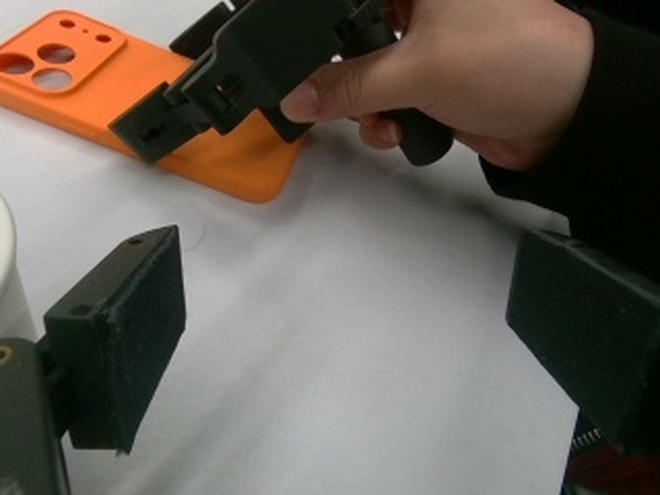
distance from camera to the point at x=368, y=186, in inches? 9.6 in
Please tell me the depth of the case at x=120, y=93 as seen from the camera. (Unit: inches) 8.3 in
I'm trying to tell which is farther from the camera, the point at x=489, y=458 or the point at x=40, y=75. the point at x=40, y=75
Determine whether the point at x=7, y=271 is located at a distance greater than 5 in from the camera. True or false? false
I need to know which of the point at x=48, y=283 and the point at x=254, y=283 is farther from the camera. the point at x=254, y=283
